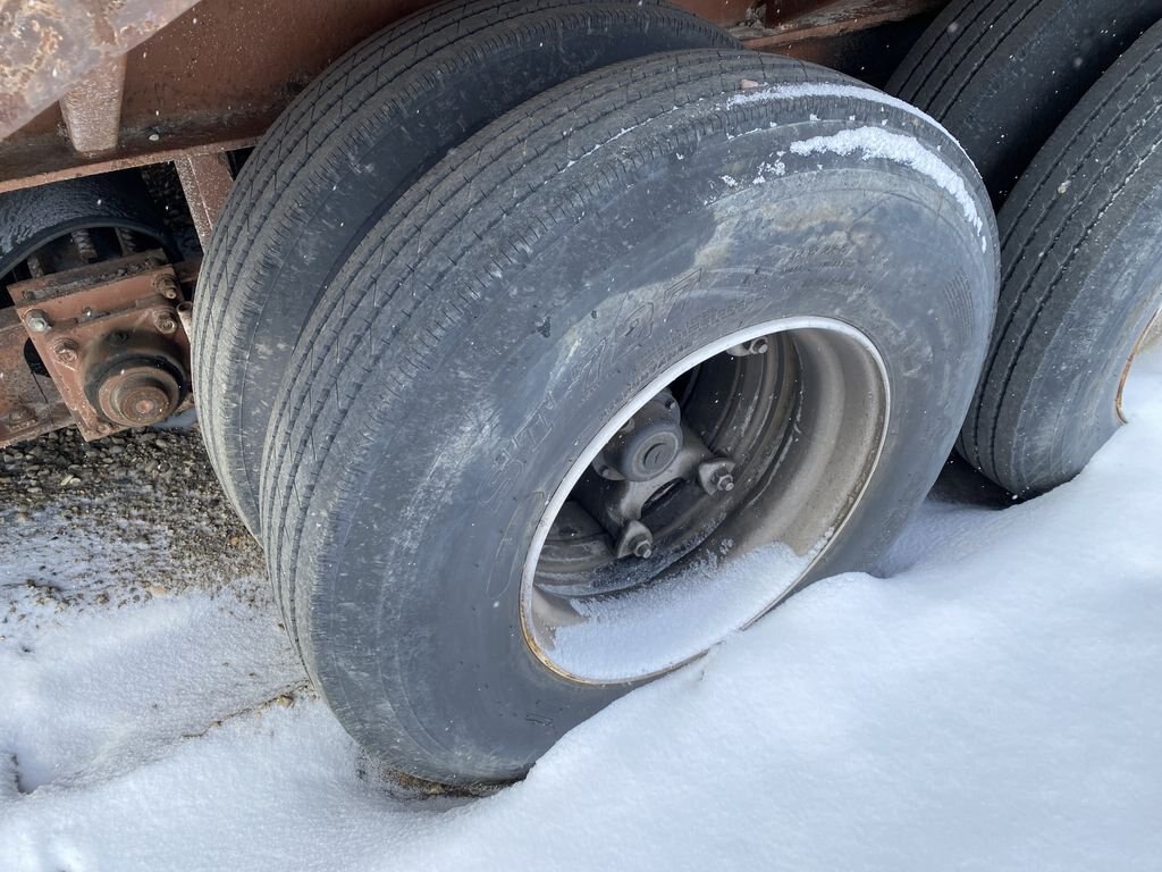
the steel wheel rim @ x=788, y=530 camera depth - 5.9 ft.
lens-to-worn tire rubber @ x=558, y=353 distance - 4.4 ft.
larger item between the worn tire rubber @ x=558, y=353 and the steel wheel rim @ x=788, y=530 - The worn tire rubber.
